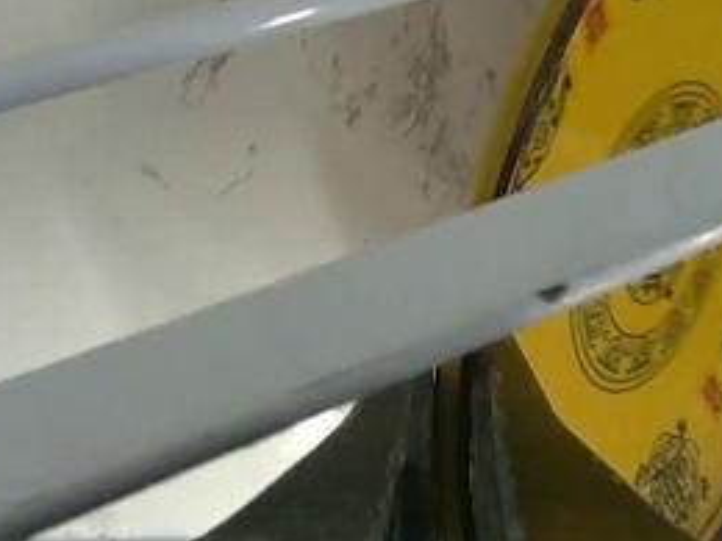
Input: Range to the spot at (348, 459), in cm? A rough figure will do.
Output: Maybe 10 cm.
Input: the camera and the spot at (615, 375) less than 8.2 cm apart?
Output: nope
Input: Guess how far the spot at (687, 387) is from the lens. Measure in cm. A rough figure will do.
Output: The depth is 20 cm.
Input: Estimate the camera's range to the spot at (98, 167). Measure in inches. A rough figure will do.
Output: Around 7 in.
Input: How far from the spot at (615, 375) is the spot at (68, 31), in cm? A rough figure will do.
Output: 11 cm or so.
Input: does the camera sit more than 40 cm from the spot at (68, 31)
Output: nope
